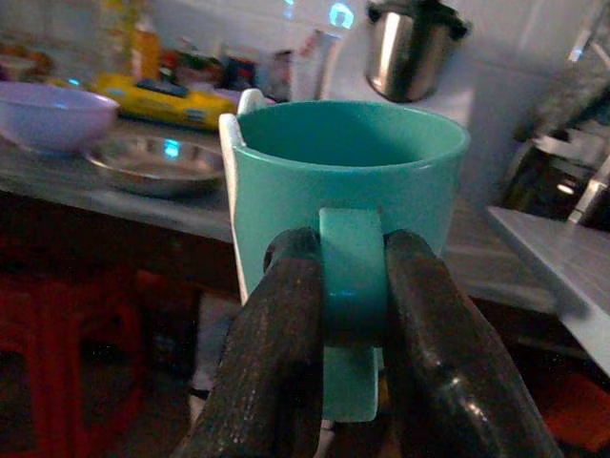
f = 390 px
The z-distance from the camera to the teal mug at column 343, row 192 is 3.7 inches.
Between pixel column 252, row 97 and pixel column 189, row 155, the greater distance from the camera belongs to pixel column 189, row 155.
Comparing pixel column 255, row 109 and pixel column 165, row 93, the smaller distance from the camera belongs to pixel column 255, row 109.
